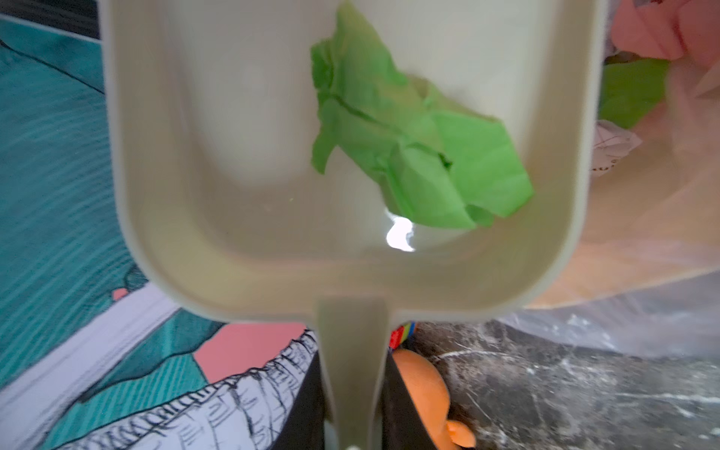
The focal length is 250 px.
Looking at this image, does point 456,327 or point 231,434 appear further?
point 456,327

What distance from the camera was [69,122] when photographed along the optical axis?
0.895 feet

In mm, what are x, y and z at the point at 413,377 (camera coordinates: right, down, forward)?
(92, 224, 380)

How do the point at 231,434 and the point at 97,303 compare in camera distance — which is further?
the point at 231,434

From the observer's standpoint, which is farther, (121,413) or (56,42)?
(56,42)

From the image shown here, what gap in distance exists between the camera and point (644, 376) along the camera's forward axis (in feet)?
0.86

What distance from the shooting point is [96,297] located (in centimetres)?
25.3

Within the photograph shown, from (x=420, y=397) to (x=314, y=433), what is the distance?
377 mm

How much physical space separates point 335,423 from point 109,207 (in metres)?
0.34

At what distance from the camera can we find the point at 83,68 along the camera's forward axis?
0.29 metres

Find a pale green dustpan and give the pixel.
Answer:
[240,164]

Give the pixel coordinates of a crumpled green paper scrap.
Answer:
[420,149]

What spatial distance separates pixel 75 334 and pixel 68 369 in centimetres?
2.8

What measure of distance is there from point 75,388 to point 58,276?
9.8 centimetres

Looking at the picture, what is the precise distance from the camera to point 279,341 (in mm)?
369

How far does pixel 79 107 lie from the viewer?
0.28m

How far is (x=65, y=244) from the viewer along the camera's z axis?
24.8 centimetres

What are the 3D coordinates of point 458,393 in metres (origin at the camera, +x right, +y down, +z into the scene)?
(0.171, 0.265, 0.408)

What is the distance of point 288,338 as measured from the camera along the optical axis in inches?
14.94
